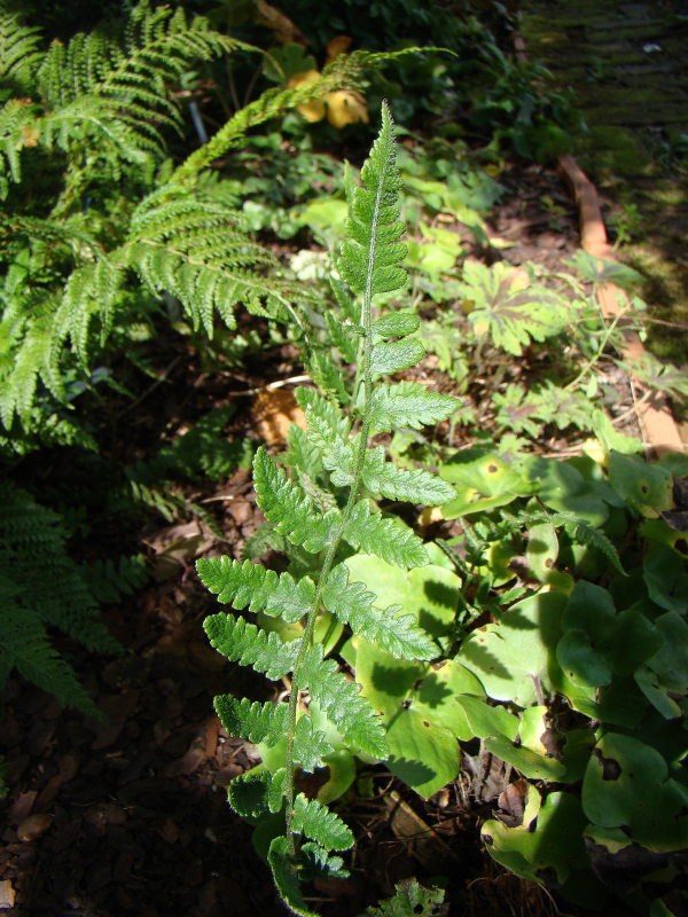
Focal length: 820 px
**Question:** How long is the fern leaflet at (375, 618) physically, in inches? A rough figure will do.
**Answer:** close to 2 in

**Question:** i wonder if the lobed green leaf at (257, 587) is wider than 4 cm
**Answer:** No.

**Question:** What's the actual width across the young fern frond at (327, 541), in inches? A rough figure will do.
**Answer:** Around 3 in across.

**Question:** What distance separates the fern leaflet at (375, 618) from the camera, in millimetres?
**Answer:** Roughly 298 mm from the viewpoint.

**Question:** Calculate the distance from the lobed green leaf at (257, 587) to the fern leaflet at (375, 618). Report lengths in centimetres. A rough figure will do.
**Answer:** About 5 cm.

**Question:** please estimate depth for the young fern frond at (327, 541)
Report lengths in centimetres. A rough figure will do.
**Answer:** It's about 31 cm away.

